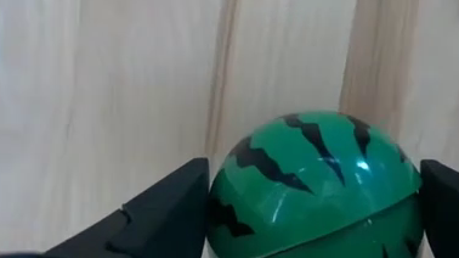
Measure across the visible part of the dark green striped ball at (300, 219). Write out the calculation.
Physical size ≈ 4.9 cm
Endpoints: (209, 219), (420, 219)
Apparent size = 420 - 209 = 211 px
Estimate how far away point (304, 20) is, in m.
0.137
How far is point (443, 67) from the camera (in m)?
0.146
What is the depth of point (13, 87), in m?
0.131
